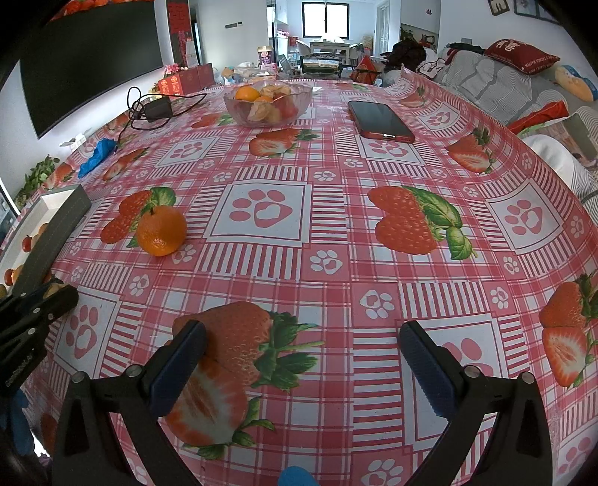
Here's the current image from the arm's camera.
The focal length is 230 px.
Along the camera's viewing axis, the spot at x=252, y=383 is 10 centimetres out.
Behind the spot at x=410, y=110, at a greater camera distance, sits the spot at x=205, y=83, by 170 centimetres.
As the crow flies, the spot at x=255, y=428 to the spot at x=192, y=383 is 4 centimetres.
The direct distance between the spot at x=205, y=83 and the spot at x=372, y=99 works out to 275 centimetres.
